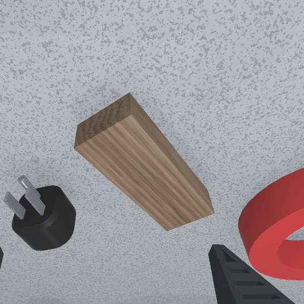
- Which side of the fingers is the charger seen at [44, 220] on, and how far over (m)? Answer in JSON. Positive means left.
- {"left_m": 0.035}
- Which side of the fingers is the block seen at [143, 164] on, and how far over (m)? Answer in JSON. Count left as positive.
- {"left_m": -0.018}
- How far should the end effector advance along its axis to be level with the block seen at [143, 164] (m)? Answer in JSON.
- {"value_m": 0.036}
